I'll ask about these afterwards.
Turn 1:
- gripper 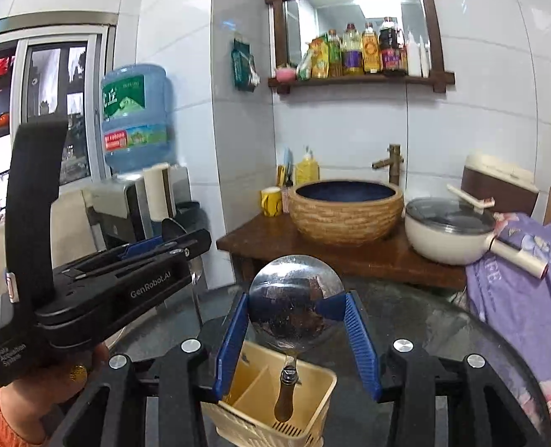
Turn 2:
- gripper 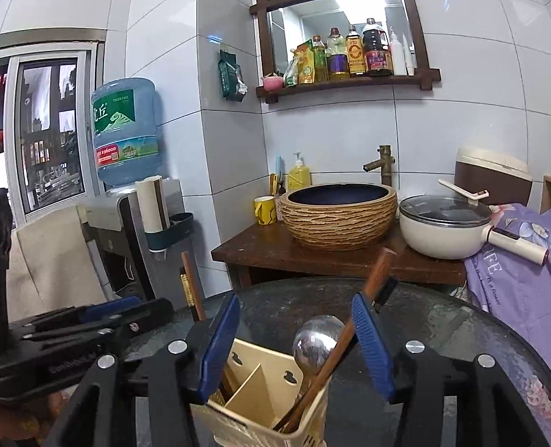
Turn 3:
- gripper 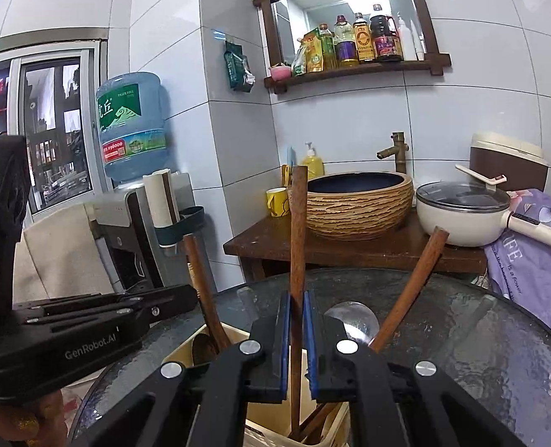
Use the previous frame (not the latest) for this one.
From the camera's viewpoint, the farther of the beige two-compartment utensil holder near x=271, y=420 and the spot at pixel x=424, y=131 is the spot at pixel x=424, y=131.
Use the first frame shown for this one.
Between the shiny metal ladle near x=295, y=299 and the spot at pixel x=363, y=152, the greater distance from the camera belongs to the spot at pixel x=363, y=152.
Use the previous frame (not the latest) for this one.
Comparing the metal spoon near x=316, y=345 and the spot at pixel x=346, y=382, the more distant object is the spot at pixel x=346, y=382.
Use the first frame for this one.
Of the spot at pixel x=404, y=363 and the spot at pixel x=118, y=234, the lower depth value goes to the spot at pixel x=404, y=363.
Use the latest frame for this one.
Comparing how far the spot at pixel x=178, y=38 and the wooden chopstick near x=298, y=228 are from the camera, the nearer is the wooden chopstick near x=298, y=228.
